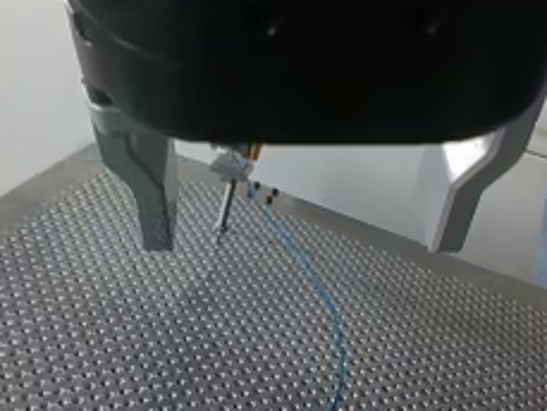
The point at [244, 400] or the point at [390, 161]: which one is nearer the camera?
Answer:
The point at [244, 400].
Camera-to-point at [352, 290] range?
Answer:
Approx. 90.6 cm.
The point at [44, 197] is how far from the camera?
Answer:
Approx. 91.4 cm.
Which one is closer up, the point at [347, 295] or the point at [316, 409]?
Answer:
The point at [316, 409].
What's the camera depth reading for the point at [3, 290]?
Answer:
Approx. 74.6 cm.
